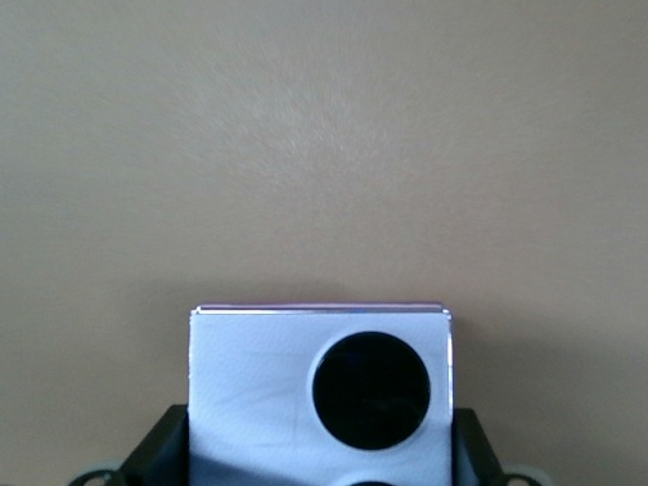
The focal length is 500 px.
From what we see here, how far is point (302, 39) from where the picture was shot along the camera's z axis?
0.593ft

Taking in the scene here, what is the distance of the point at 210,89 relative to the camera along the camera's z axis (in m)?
0.18

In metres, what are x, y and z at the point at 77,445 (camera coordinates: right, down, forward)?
(-0.092, 0.076, 0.193)

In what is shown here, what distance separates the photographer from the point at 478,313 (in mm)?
178

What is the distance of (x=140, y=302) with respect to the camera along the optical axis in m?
0.19

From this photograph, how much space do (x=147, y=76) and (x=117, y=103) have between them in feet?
0.05

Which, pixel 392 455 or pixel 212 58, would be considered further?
pixel 212 58

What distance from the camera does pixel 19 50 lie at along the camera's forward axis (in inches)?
7.48

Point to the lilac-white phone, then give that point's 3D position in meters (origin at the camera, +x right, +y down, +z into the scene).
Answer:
(318, 430), at (-0.002, 0.055, 0.145)

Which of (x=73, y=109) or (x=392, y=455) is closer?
(x=392, y=455)

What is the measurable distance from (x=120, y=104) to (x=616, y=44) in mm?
182

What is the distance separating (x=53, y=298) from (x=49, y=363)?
2.4 cm

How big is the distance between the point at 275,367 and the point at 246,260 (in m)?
0.05

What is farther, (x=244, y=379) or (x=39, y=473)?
(x=39, y=473)

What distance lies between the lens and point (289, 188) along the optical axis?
183 millimetres

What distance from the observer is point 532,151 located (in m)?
0.17

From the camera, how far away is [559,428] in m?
0.18

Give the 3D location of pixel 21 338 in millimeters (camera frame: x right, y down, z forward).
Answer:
(-113, 36, 193)
